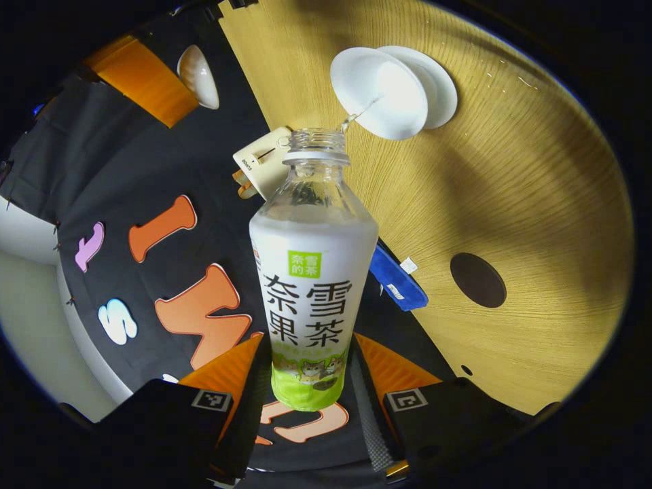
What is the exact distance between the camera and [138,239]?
407 millimetres

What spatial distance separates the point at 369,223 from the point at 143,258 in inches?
23.59

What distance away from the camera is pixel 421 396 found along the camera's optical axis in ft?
0.211

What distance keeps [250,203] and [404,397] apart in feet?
1.665

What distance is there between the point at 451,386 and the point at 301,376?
0.278ft

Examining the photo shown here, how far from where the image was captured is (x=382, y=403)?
0.067 meters

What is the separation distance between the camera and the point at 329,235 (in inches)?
3.05

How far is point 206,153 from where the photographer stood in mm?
415

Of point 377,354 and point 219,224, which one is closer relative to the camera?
point 377,354

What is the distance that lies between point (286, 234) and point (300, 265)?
1.4 cm

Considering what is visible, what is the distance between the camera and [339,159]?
90mm

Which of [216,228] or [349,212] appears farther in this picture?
[216,228]

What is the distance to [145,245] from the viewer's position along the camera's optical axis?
0.418 m

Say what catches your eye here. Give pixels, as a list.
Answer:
- white saucer [440,92]
- wooden table [519,189]
- white teacup [379,96]
- water bottle [312,285]

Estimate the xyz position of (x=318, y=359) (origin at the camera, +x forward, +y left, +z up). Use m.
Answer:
(0.102, 0.003, -0.070)

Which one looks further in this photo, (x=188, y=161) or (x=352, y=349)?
(x=188, y=161)

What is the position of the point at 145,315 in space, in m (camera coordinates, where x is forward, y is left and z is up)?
(0.430, 0.511, -0.231)

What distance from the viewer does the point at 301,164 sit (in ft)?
0.293
